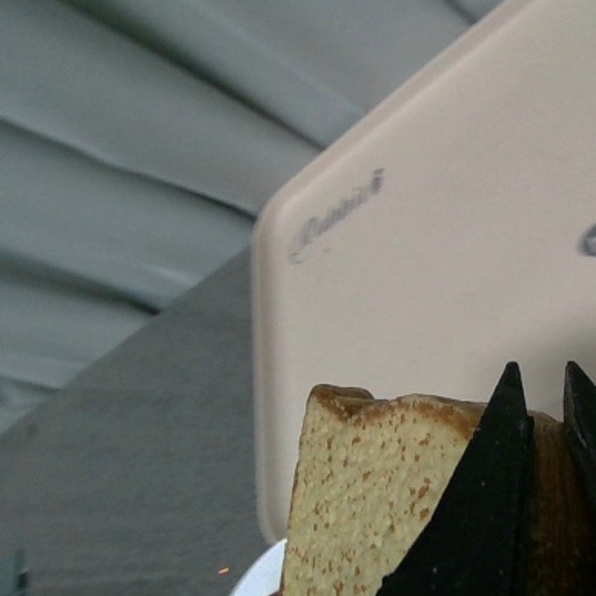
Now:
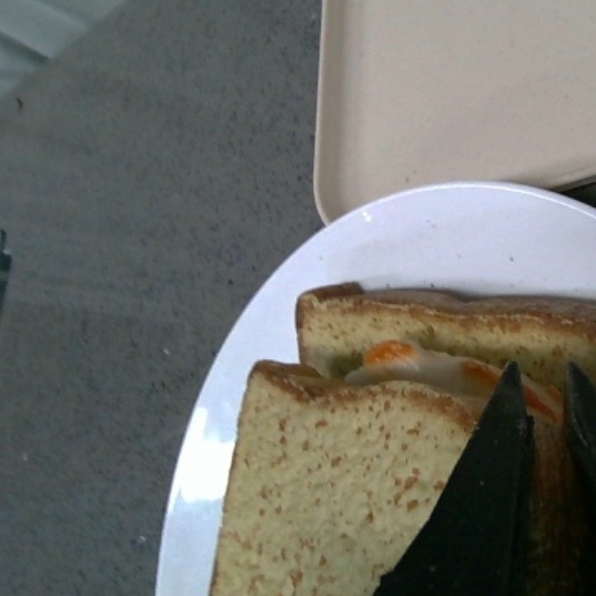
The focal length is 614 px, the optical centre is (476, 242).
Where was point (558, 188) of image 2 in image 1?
hidden
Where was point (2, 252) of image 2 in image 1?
[18, 572]
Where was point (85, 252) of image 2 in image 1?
[94, 563]
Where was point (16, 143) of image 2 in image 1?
[28, 464]
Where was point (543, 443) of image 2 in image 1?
on the gripper
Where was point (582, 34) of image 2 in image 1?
hidden
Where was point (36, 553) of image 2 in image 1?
out of view
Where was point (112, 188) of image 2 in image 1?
[116, 504]
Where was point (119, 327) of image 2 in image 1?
out of view
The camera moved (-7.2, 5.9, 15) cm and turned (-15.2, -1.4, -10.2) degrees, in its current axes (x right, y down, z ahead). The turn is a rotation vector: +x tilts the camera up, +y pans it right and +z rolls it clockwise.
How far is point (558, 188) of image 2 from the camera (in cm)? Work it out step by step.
In image 1: hidden, so can't triangulate
Depth by eye ≈ 18.6 cm
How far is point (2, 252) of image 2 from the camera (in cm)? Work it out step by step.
In image 1: (18, 572)
Lens distortion: too large to triangulate
Depth by eye ≈ 48.1 cm
